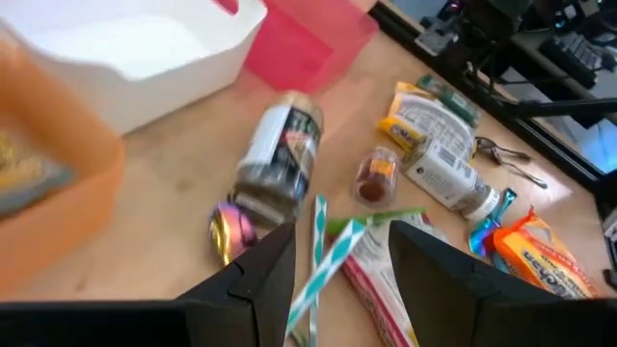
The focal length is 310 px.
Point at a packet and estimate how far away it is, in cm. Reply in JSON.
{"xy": [418, 119], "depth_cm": 38.3}
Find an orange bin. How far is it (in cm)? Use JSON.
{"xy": [43, 114], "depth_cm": 19.2}
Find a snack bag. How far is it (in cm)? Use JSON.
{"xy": [536, 256], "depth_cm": 32.8}
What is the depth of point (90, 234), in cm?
19.6
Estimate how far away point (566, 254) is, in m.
0.347
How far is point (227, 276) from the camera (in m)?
0.067
